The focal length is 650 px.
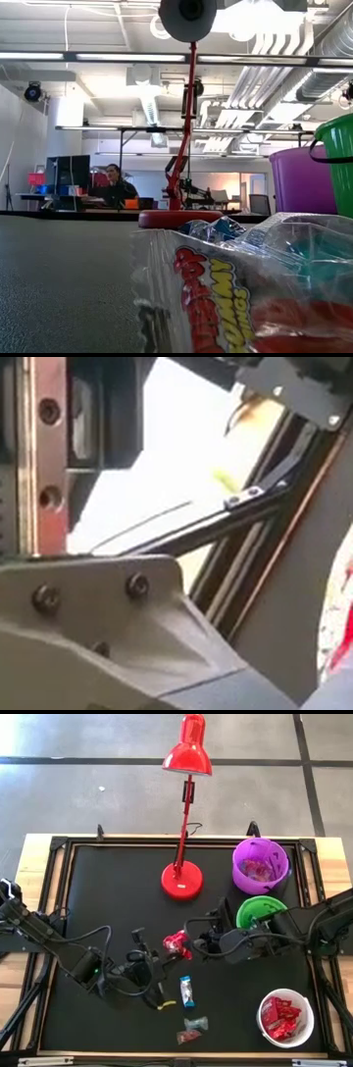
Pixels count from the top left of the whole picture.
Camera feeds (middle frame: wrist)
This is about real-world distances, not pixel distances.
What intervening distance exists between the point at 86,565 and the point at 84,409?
4.8cm

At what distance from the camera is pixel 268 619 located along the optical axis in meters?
0.593

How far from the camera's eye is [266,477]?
0.611m

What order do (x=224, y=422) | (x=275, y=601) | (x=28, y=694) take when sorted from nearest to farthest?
(x=28, y=694)
(x=275, y=601)
(x=224, y=422)

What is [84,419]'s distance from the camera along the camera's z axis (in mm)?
181

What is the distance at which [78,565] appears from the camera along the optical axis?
152mm

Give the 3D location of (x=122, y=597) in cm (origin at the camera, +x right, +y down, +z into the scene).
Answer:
(-1.2, 1.5, 15.9)

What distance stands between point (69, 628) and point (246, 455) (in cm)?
56.7

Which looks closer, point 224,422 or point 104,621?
point 104,621

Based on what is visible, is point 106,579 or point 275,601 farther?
point 275,601

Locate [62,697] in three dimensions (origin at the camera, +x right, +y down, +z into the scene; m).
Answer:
(-0.022, 0.033, 0.138)

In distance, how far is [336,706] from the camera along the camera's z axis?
0.074 metres

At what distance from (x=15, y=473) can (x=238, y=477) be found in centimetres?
55.0

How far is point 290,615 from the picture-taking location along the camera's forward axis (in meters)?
0.568

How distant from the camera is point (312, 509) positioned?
23.00 inches

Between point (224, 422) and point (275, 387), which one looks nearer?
point (275, 387)

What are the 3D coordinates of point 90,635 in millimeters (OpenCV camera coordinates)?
(-18, 23, 152)

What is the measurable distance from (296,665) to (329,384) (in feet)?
0.824

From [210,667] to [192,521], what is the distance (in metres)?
0.456

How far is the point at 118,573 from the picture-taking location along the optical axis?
0.520 ft

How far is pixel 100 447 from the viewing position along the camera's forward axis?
0.608 feet

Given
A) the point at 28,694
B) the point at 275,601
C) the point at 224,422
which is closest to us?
the point at 28,694

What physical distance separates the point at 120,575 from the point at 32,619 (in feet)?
0.077
